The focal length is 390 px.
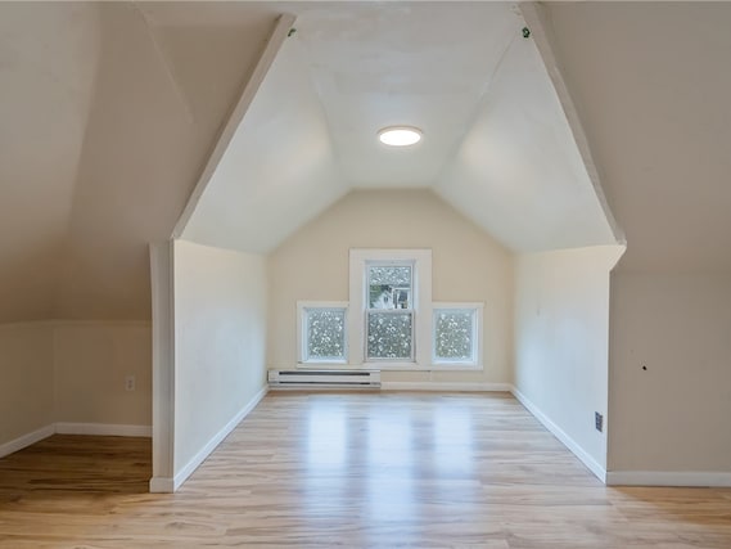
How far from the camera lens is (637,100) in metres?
1.67

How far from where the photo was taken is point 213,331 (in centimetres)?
280

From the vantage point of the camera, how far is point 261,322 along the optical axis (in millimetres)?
3986

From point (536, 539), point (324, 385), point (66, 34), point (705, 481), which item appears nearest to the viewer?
point (66, 34)

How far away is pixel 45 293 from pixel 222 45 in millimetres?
2183

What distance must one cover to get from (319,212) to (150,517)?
9.57 feet

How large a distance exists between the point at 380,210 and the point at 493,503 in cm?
295

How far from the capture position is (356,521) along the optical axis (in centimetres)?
195

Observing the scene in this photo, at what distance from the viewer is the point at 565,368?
2825 millimetres

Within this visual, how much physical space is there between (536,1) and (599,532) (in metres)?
2.39

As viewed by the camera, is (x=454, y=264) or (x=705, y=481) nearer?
(x=705, y=481)

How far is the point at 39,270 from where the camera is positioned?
2.48 meters

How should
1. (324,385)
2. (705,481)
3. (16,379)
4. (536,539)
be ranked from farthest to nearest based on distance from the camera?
(324,385), (16,379), (705,481), (536,539)

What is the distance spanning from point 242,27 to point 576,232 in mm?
2190

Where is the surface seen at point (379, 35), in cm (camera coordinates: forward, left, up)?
(166, -6, 103)

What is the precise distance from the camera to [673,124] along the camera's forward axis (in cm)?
171

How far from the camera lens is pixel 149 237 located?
7.43 feet

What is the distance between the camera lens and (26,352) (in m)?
2.90

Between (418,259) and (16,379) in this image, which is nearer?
(16,379)

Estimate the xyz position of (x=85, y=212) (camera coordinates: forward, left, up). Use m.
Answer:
(2.22, 1.55, 0.34)

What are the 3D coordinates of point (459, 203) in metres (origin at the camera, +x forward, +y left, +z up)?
(3.91, -0.96, 0.72)

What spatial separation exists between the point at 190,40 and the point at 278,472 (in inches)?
93.3

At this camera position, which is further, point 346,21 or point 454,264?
point 454,264
